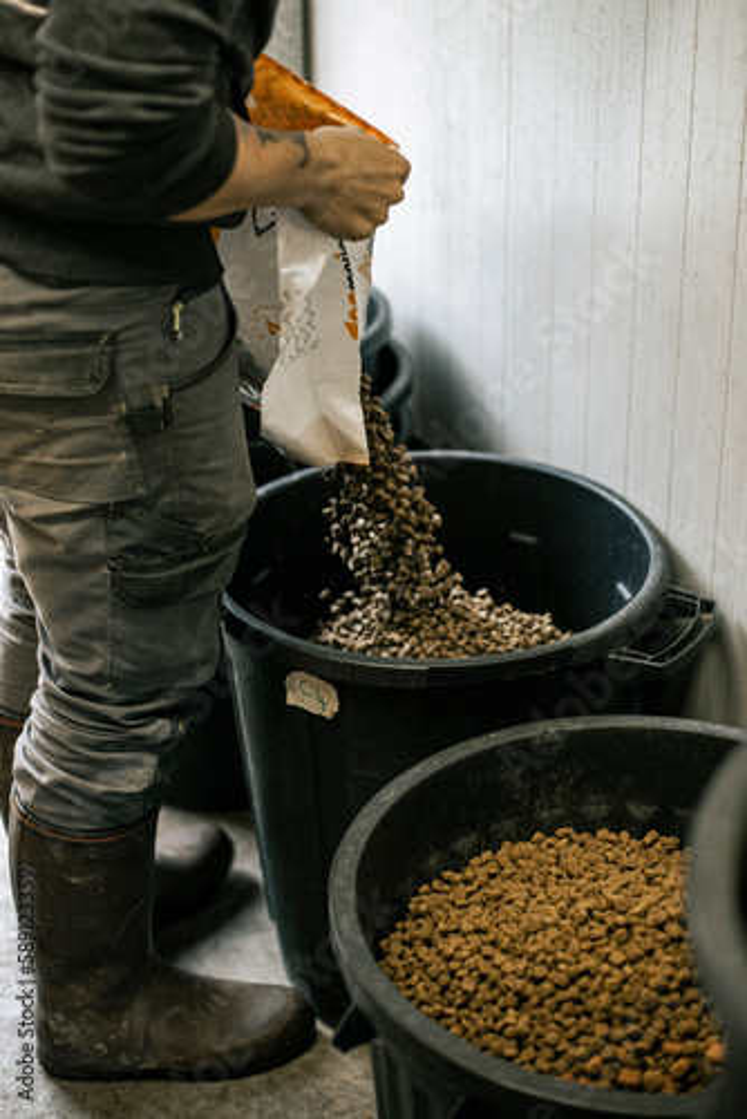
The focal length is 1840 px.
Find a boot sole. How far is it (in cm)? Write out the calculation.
Position in the image: (177, 1073)
Endpoints: (50, 1075), (309, 1048)
Span in the image = sqrt((309 - 50)**2 + (1075 - 1048)**2) = 260 px
Real span ~ 27.7 cm
Depth = focal length * real span / span in the image = 1840 * 27.7 / 260 = 196.0 cm
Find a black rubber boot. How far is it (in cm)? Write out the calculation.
Position in the image: (128, 974)
Endpoints: (10, 835), (249, 1075)
Span in the image = sqrt((249 - 10)**2 + (1075 - 835)**2) = 339 px
Real span ~ 35.4 cm
Depth = focal length * real span / span in the image = 1840 * 35.4 / 339 = 192.1 cm
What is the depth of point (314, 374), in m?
1.847
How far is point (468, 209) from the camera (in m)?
2.390
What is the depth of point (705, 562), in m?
1.983
